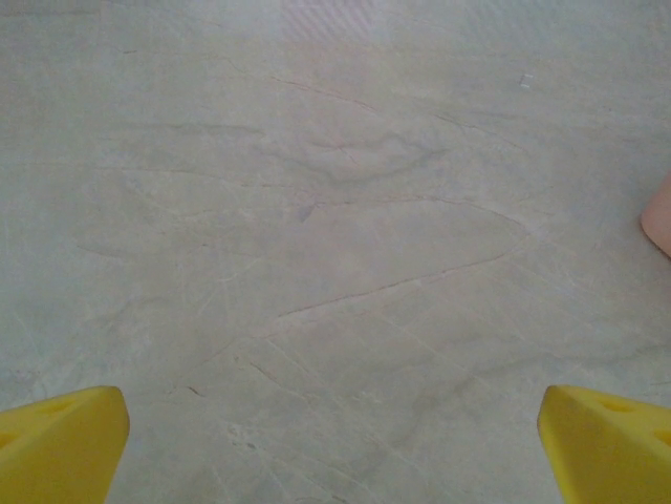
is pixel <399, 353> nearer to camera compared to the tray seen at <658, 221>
yep
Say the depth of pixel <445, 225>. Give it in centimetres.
18.8 centimetres
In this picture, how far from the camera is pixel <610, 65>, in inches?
10.6 inches
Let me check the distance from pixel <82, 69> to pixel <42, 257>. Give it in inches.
5.6 inches
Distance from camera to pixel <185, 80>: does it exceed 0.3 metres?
nope
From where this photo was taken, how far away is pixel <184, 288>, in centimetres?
16.6 centimetres
